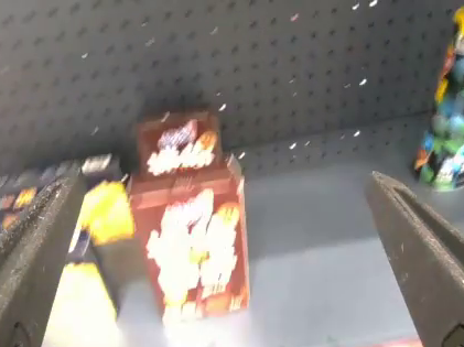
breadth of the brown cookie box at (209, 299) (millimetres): 84
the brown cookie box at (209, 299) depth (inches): 13.4
